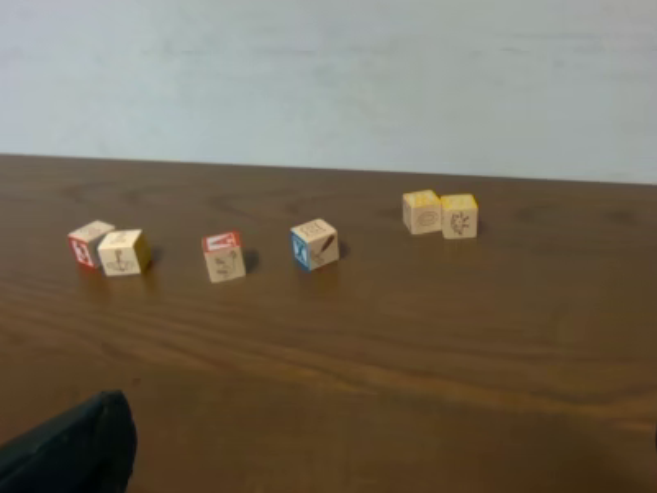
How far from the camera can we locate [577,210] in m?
0.499

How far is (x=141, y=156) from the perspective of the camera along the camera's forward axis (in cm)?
72.0

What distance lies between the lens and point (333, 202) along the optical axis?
1.861 ft

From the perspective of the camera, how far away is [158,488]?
0.291m

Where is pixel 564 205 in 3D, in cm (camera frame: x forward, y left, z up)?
(51.1, -23.8, 4.1)

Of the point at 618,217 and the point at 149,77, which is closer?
the point at 618,217

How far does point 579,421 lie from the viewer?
292mm

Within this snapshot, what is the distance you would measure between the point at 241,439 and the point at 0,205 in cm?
48.1

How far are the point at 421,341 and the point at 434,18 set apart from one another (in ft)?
1.076

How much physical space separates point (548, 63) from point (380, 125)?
18.6 cm

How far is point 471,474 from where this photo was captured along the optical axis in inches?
10.77

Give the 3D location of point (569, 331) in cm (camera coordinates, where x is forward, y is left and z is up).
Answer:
(35.7, -16.9, -6.0)

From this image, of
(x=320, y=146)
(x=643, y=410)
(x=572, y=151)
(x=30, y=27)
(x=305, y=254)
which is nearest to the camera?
(x=643, y=410)

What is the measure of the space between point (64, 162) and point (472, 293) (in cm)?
59.1

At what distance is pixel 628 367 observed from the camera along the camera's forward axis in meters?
0.321

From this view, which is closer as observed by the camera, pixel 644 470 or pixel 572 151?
pixel 644 470

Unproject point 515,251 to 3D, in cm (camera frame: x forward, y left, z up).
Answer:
(45.0, -16.4, -0.4)

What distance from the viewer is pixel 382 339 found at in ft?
1.217

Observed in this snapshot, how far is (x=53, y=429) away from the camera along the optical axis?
81 millimetres

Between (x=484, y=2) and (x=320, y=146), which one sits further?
(x=320, y=146)

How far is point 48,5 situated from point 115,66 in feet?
0.322

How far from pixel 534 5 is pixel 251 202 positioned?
0.346 meters

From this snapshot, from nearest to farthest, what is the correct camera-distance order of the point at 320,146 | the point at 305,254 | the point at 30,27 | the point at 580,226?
the point at 305,254 → the point at 580,226 → the point at 320,146 → the point at 30,27
